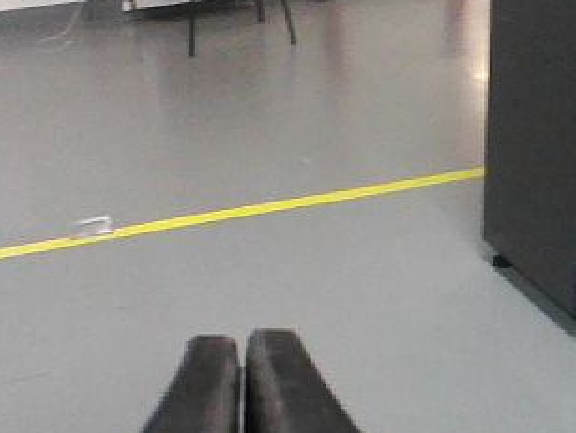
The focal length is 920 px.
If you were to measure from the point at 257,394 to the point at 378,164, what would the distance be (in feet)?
8.553

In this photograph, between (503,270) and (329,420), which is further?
(503,270)

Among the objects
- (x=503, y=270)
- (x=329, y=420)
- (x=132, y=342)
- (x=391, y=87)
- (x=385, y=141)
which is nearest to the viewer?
(x=329, y=420)

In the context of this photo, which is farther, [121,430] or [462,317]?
[462,317]

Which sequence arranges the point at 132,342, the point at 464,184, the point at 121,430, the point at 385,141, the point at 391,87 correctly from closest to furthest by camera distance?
the point at 121,430, the point at 132,342, the point at 464,184, the point at 385,141, the point at 391,87

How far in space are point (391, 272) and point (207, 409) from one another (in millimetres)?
2002

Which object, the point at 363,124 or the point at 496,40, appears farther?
the point at 363,124

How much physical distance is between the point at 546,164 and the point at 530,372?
386mm

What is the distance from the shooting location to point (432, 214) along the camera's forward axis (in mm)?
2356

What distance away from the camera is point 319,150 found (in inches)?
110.94

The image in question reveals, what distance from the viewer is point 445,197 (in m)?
2.438

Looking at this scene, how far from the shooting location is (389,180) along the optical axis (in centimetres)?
256.3

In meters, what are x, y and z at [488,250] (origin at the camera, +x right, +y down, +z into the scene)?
(0.453, 0.076, 2.138)

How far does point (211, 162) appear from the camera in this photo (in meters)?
2.763

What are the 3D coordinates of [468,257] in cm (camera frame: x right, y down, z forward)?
(40.5, 9.3, 213.0)

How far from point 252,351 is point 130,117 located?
3.171 m

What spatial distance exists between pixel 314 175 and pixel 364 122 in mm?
451

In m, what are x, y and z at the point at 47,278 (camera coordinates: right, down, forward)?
(-0.560, 0.145, 2.143)

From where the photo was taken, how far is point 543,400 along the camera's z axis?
164.1 cm

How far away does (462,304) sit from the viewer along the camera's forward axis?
1945mm

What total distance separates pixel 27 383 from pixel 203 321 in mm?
378

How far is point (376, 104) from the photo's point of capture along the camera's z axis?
319.1cm

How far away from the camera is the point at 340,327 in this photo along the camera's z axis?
74.09 inches
